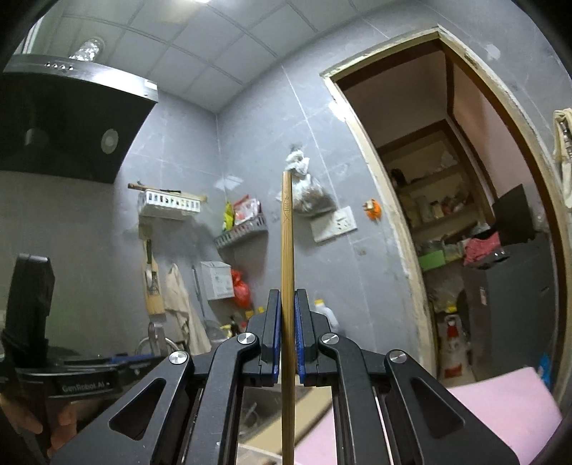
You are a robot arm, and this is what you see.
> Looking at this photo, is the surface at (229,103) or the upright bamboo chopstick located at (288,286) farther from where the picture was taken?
The surface at (229,103).
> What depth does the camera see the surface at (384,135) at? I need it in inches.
70.4 in.
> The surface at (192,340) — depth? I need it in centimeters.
69.5 cm.
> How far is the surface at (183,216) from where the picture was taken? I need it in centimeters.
86.5 cm.
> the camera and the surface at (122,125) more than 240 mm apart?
Yes.
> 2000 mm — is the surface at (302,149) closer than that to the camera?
Yes.
